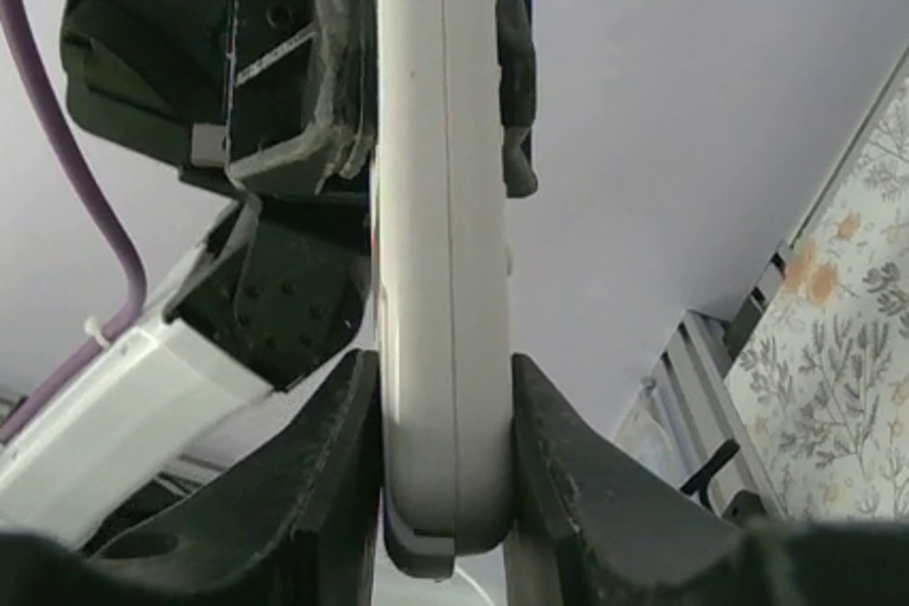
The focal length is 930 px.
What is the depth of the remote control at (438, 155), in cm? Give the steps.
True size ≈ 1.6 cm
Endpoints: (377, 157), (503, 153)
Size in pixels = √((503 - 377)² + (157 - 153)²) = 126 px
Distance from the camera = focal length · true size / size in pixels = 930 · 1.6 / 126 = 11.8 cm
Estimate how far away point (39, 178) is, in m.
0.708
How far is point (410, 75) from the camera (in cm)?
12.1
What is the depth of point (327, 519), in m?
0.082
